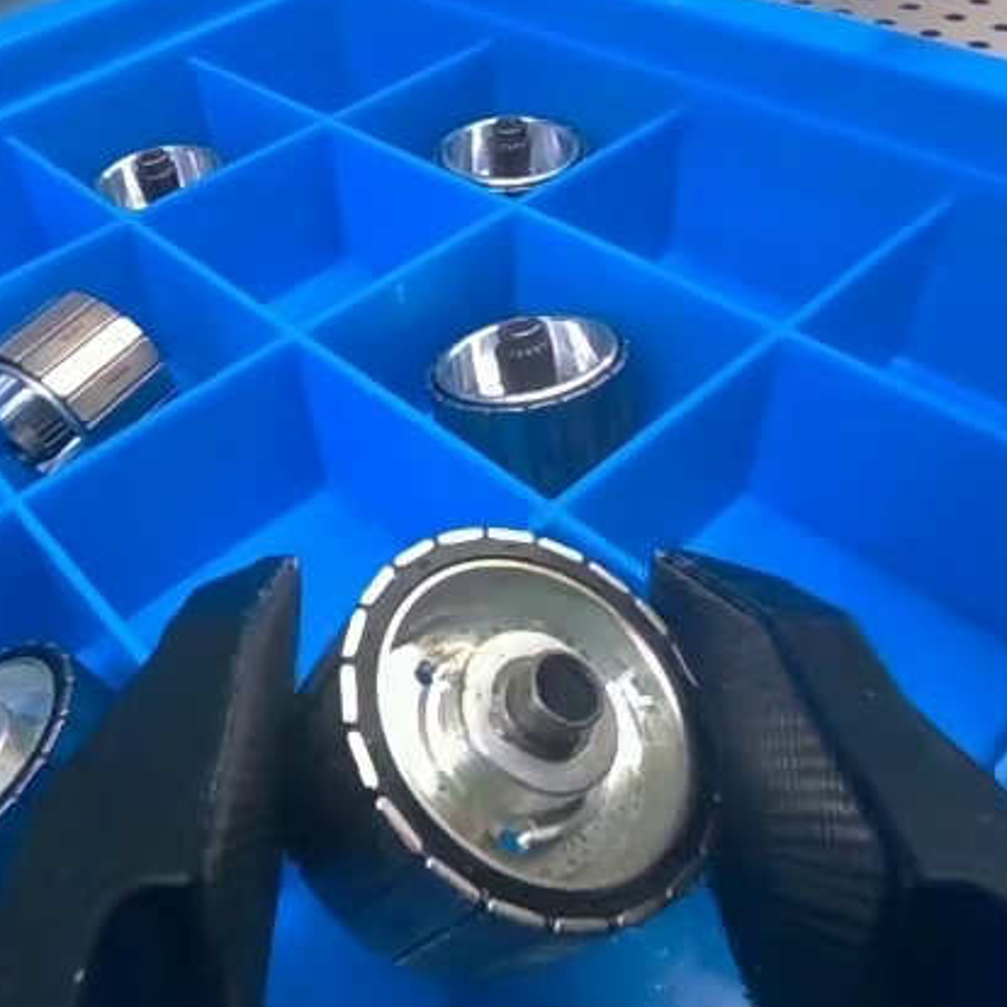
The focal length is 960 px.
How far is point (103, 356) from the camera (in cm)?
16.6
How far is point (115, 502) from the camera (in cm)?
15.2
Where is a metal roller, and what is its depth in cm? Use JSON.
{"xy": [507, 777], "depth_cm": 7.8}
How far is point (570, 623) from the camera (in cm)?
9.2
